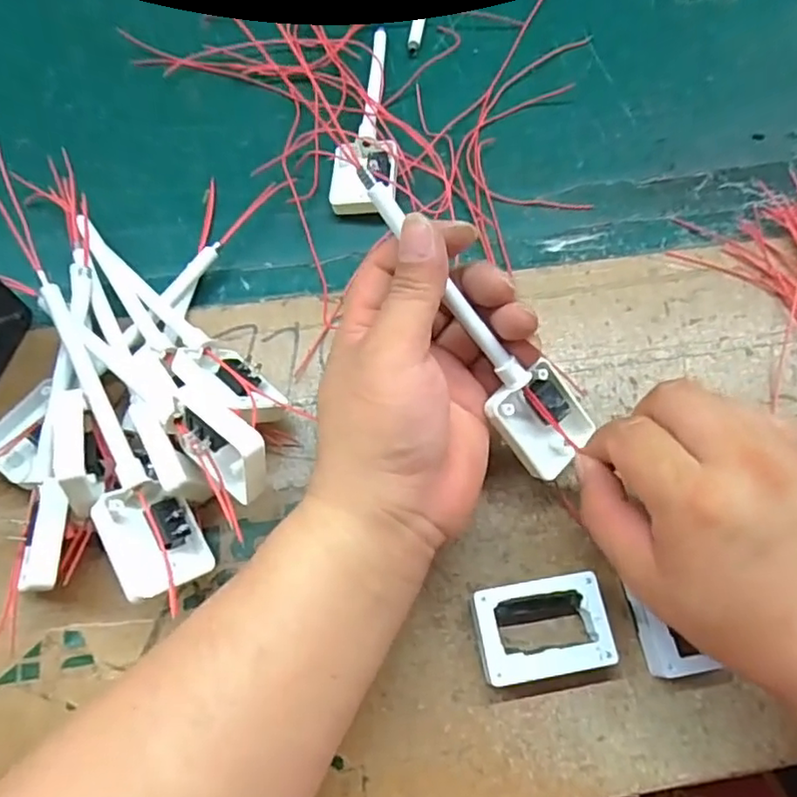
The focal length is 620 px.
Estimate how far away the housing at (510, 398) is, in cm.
27.1
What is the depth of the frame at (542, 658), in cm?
27.6
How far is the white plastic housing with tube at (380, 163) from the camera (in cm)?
38.9
